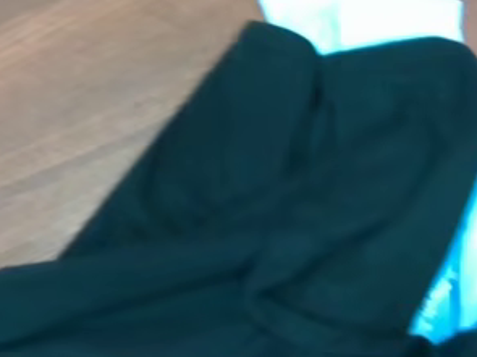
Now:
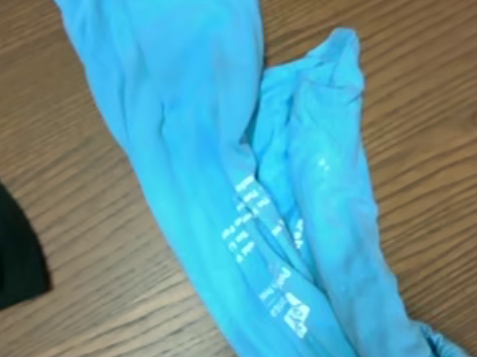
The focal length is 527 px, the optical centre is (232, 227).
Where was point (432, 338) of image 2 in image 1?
out of view
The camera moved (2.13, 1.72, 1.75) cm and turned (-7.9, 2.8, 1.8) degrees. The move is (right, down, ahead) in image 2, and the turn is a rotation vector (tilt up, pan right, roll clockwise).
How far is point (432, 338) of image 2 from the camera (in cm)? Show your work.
In image 1: out of view, so can't triangulate
Depth ≈ 31.3 cm
